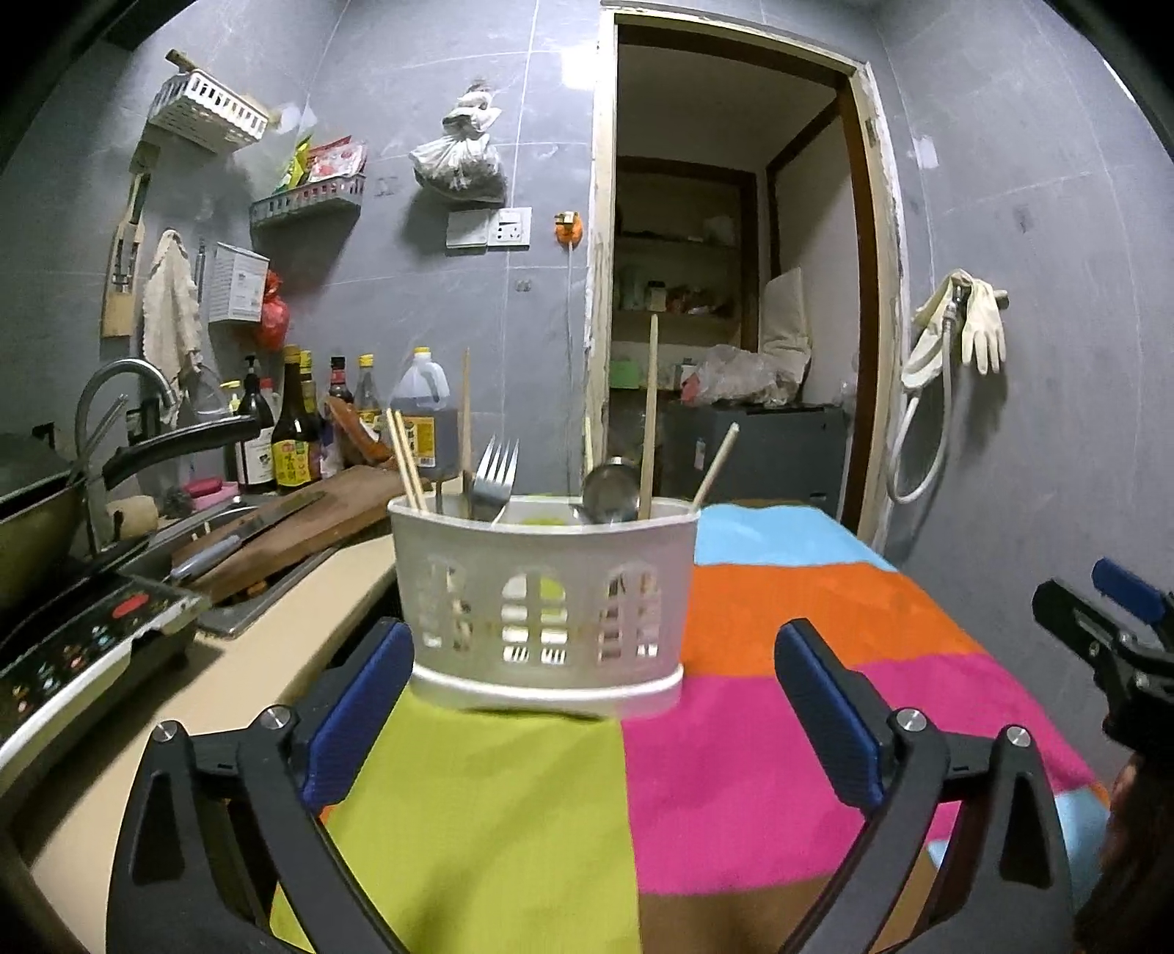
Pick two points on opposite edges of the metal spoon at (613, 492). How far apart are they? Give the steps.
Actual span: about 3.6 cm
Edges: (582, 492), (639, 492)
Apparent span = 639 - 582 = 57 px
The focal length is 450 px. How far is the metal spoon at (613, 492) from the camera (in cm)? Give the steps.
Distance = focal length * actual span / apparent span = 450 * 3.6 / 57 = 28.4 cm
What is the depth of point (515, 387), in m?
0.87
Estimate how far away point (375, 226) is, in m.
0.76
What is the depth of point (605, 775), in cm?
21.0
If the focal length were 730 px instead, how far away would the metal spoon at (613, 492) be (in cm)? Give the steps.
Distance = focal length * actual span / apparent span = 730 * 3.6 / 57 = 46.1 cm
